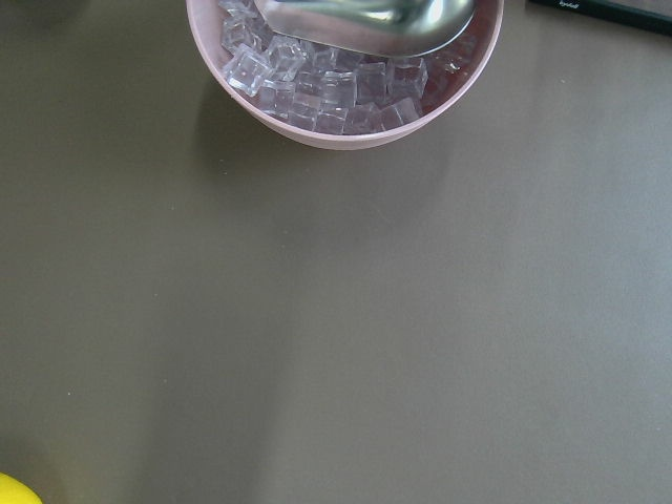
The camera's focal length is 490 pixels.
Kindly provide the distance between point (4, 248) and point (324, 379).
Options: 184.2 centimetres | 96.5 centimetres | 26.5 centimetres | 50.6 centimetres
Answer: 26.5 centimetres
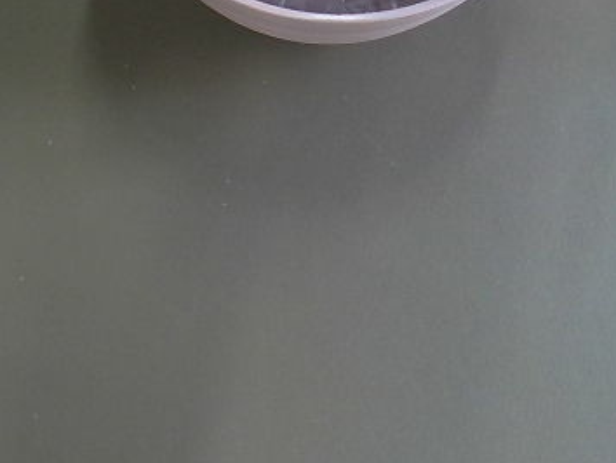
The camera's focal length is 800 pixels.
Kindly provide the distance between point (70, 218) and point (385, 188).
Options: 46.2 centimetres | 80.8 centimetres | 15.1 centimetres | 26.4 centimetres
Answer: 15.1 centimetres
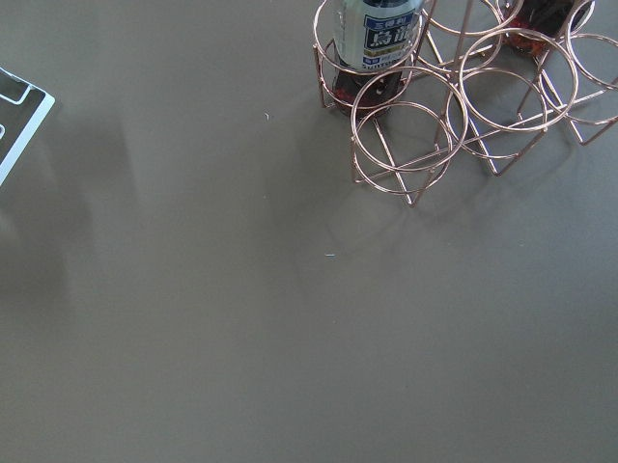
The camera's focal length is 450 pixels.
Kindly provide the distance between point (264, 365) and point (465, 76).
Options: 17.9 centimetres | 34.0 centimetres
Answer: 34.0 centimetres
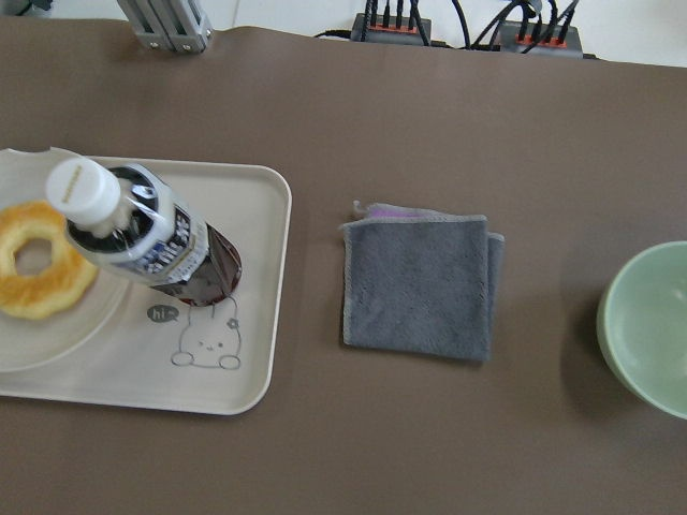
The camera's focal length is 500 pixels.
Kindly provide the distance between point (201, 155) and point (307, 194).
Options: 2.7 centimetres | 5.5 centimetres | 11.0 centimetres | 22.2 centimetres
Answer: 11.0 centimetres
